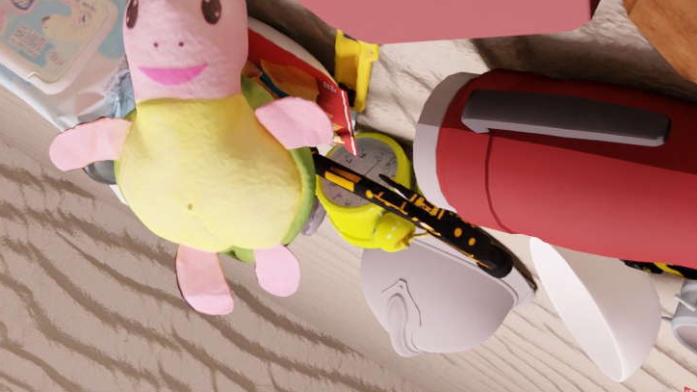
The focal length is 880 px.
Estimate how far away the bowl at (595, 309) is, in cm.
62.7
